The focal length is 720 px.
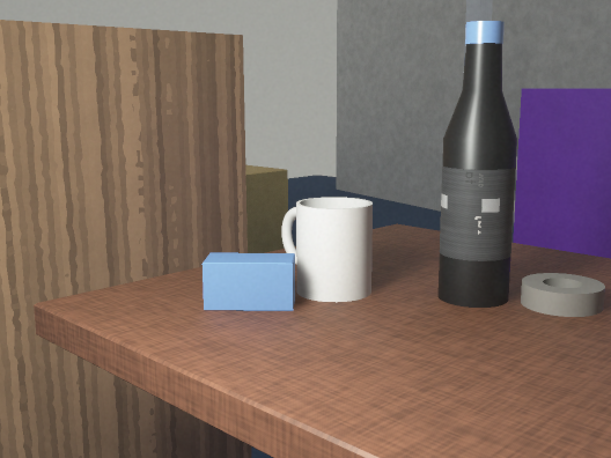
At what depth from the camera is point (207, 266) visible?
0.583 m

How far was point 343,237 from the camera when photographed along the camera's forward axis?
602mm

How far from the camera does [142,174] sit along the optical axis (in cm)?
104.7

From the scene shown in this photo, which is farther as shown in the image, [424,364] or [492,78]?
[492,78]

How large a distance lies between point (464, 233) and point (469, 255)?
0.061 ft

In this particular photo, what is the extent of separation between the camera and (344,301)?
0.614 m

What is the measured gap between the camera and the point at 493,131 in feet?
1.869

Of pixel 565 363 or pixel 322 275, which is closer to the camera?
pixel 565 363

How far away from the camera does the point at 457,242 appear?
592 millimetres

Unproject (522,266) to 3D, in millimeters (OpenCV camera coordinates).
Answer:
(222, 38, 731)

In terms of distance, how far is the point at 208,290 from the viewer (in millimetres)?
587

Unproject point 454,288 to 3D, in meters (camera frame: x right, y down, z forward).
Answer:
(0.125, 0.050, 0.601)

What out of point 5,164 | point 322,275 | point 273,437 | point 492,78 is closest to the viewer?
point 273,437

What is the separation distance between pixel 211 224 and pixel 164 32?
30.2 centimetres

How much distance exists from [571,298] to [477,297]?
2.87 inches

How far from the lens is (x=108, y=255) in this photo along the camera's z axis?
1.024 m

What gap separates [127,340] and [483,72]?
34.4 cm
